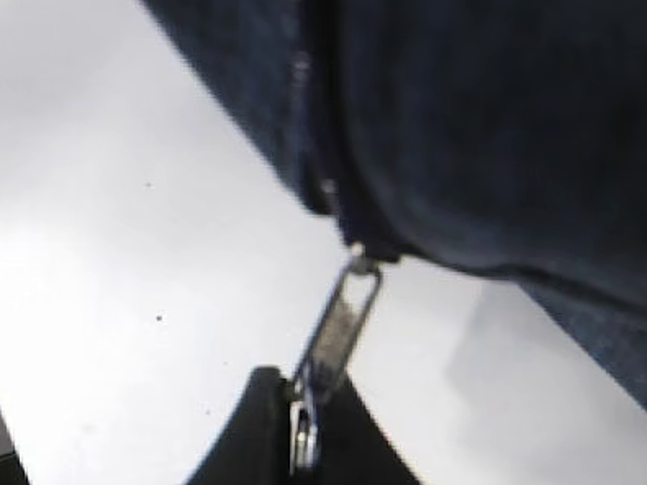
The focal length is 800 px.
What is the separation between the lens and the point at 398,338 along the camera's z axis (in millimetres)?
184

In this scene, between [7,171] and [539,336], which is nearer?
[539,336]

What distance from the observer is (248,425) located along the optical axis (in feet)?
0.318

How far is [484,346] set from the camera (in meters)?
0.178

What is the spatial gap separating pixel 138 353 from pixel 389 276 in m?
0.068

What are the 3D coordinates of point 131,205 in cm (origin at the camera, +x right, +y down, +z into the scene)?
(-5.2, -1.0, 21.8)

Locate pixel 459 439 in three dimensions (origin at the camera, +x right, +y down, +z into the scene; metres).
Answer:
(0.029, 0.043, 0.174)

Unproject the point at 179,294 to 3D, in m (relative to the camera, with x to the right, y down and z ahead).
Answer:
(-0.037, 0.013, 0.206)

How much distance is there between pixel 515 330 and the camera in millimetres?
177

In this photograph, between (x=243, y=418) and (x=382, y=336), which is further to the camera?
(x=382, y=336)

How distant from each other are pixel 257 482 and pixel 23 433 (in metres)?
0.145

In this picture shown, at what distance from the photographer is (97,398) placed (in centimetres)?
20.4

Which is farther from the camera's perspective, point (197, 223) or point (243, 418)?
point (197, 223)

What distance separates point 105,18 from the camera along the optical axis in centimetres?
23.7

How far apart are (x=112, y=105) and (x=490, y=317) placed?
0.402 ft

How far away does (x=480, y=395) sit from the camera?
6.90 inches

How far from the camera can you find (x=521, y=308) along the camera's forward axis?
0.583 feet

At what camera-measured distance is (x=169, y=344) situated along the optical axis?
0.203 metres

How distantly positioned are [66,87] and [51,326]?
71 mm

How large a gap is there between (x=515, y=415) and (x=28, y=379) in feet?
0.413

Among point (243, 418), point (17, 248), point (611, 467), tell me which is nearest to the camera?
point (243, 418)

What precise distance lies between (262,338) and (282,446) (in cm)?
10.2

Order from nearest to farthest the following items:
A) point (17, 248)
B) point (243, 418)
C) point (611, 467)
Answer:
point (243, 418) → point (611, 467) → point (17, 248)
